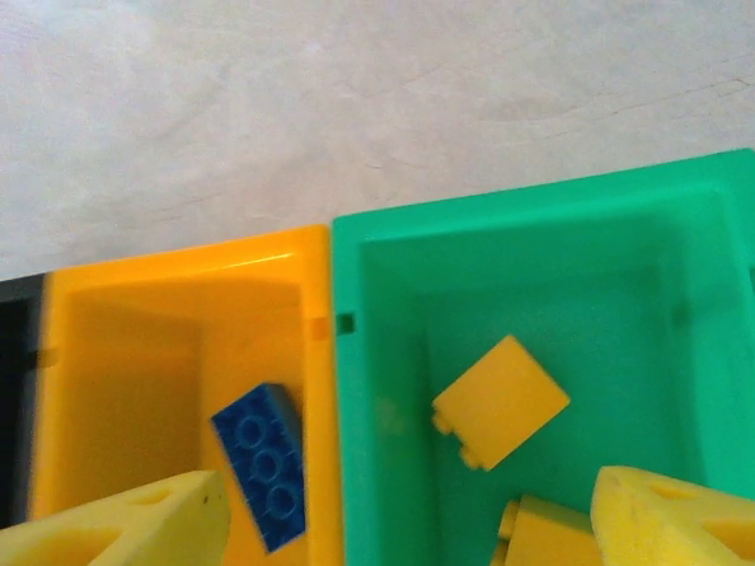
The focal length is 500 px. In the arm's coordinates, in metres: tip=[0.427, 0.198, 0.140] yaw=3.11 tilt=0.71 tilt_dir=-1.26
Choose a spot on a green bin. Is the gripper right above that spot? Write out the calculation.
Green bin: pixel (712, 191)
Spot straight below the gripper: (479, 453)
Offset right in the picture ≈ 0.071 m
Offset up in the picture ≈ 0.070 m
Picture right, in the arm's axes = (cos(yaw), sin(yaw)) = (cos(3.11), sin(3.11)) = (-1.000, 0.032)
Picture up, in the arm's axes = (-sin(yaw), cos(yaw)) = (-0.032, -1.000)
Move = offset right * picture right + offset up * picture up = 0.071 * (-1.000, 0.032) + 0.070 * (-0.032, -1.000) = (-0.073, -0.068) m
Goal = tip + move = (0.427, 0.198) + (-0.073, -0.068) = (0.354, 0.130) m
Length of the move = sqrt((-0.073)^2 + (-0.068)^2) = 0.100 m
Lined up (within 0.02 m)? 0.100 >= 0.02, so no
